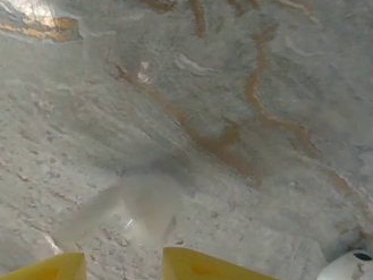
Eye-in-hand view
How far is the blurred white earbud @ (135, 203) from where the picture was taken in mm? Just the number.
Answer:
121
Using depth, how far is the point at (297, 228) from the point at (204, 4) in mm? Just the number.
Answer:
70
What's the range from the camera to the point at (221, 219) in mm? Just the number.
Answer:
125
How far away from the viewer does the point at (204, 4) sit in mm? Just the number.
Answer:
85
Find the distance between the point at (297, 228) and the camera. Measure in mm. Just the number.
Answer:
127
